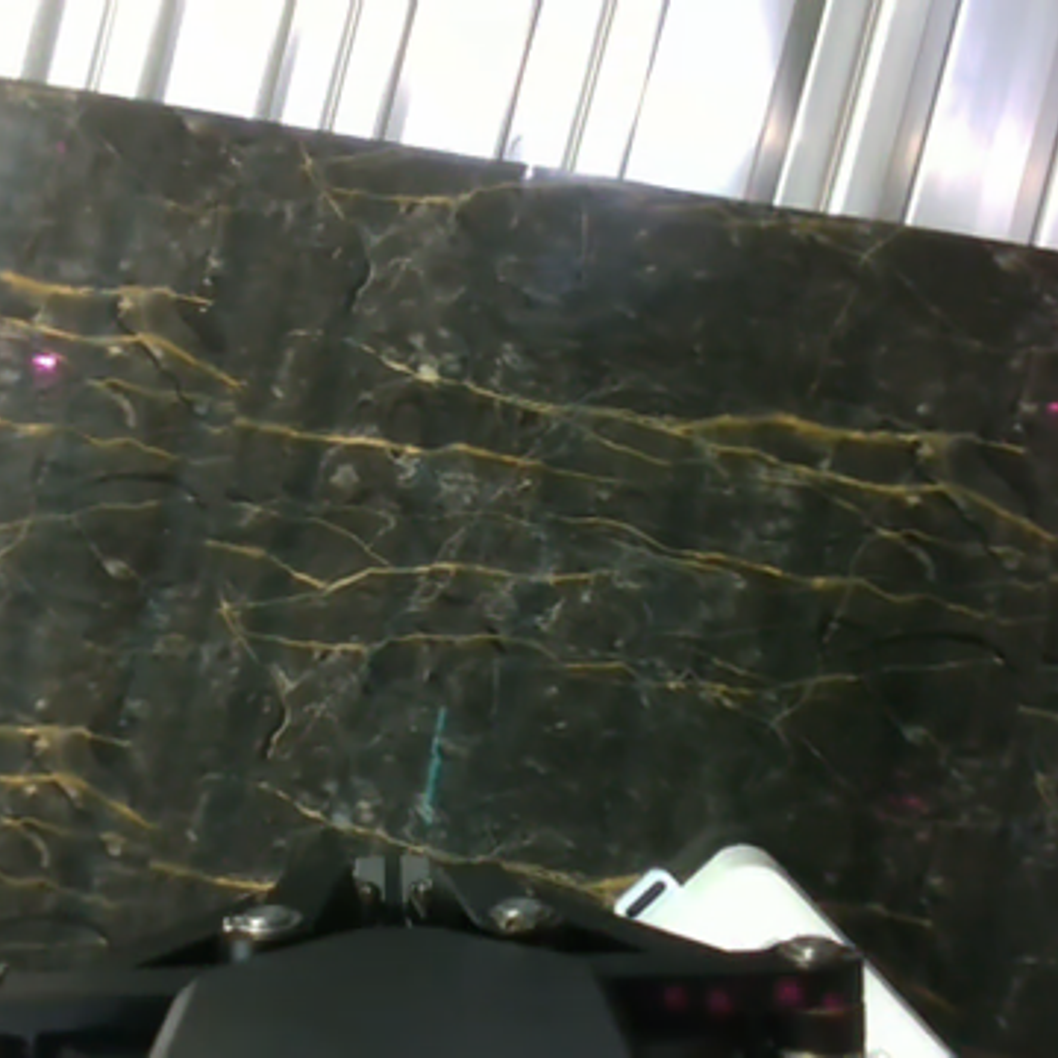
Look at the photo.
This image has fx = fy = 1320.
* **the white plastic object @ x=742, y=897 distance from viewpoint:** 38.2 centimetres
